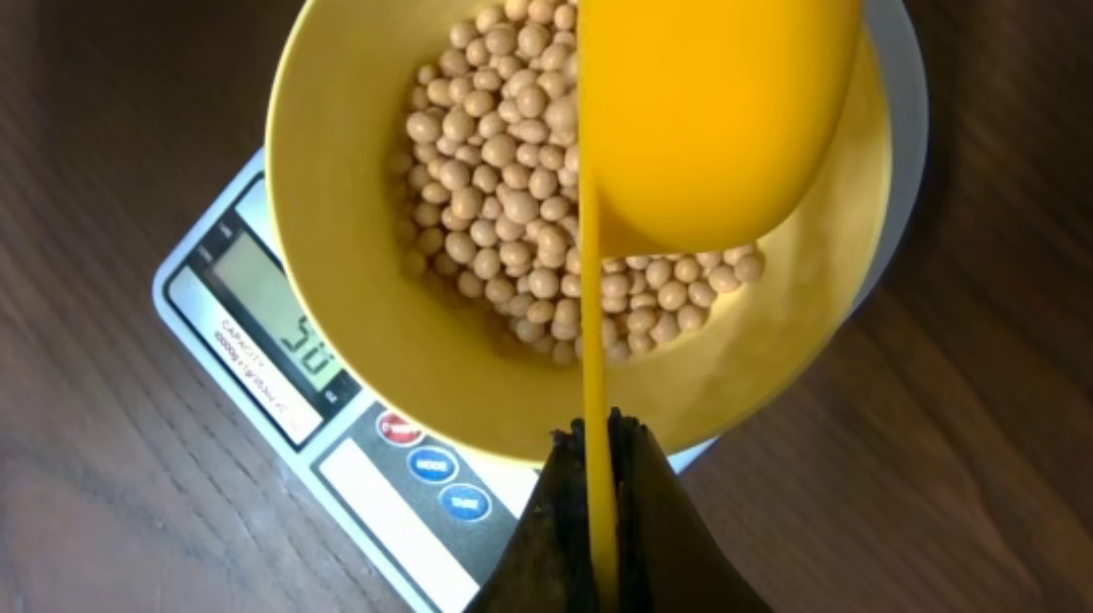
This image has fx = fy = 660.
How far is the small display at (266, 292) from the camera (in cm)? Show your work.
True size ≈ 5.1 cm
Edges: (228, 249), (337, 374)
Size in the image = √((337 - 228)² + (374 - 249)²) = 166 px
Depth = focal length × true size / size in the image = 660 × 5.1 / 166 = 20.3 cm
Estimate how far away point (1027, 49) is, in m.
0.196
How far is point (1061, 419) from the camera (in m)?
0.193
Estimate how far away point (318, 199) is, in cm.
13.9
